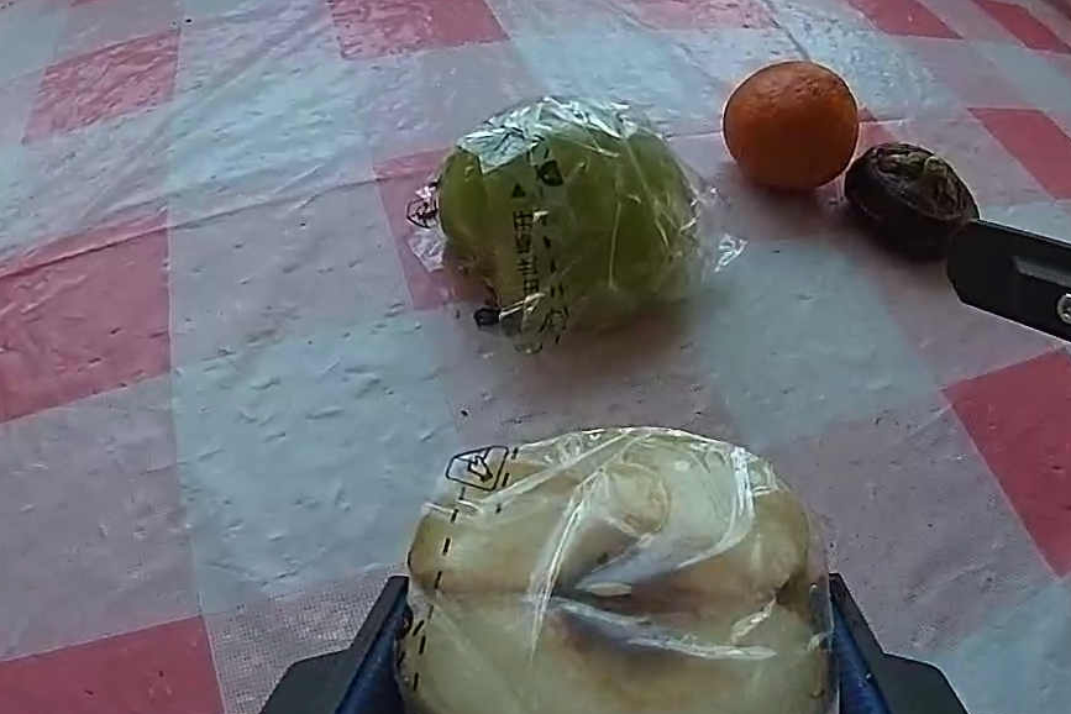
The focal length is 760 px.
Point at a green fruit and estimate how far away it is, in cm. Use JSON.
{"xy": [566, 205], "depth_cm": 14.7}
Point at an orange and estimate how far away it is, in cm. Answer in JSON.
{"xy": [793, 116], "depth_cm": 18.8}
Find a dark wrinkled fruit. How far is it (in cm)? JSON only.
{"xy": [909, 199], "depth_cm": 19.2}
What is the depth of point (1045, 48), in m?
0.34
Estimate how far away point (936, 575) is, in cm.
14.8
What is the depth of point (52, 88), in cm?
19.6
